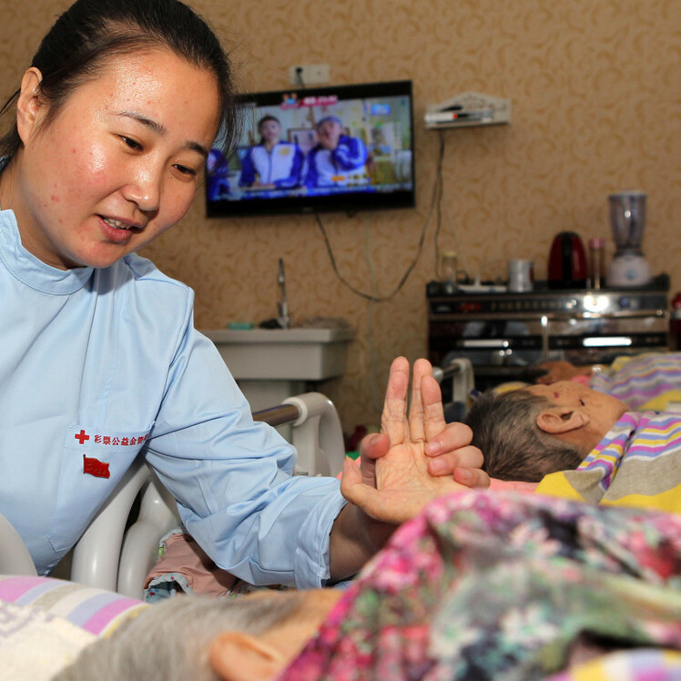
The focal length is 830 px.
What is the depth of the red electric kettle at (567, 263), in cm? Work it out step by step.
Endpoints: (567, 231), (567, 288)
True size ≈ 27.7 cm
Size in the image = 288 − 231 = 57 px
Distance = focal length × true size ÷ size in the image = 830 × 27.7 ÷ 57 = 403.4 cm
